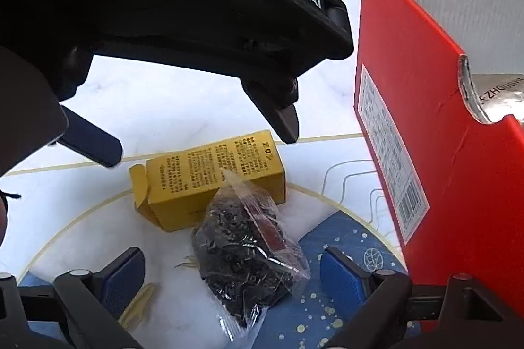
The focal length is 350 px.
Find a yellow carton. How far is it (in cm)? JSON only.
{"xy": [210, 175], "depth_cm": 17.6}
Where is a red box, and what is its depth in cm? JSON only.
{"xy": [449, 156], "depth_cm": 10.9}
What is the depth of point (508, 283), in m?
0.074
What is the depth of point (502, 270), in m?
0.078
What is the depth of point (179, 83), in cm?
27.9
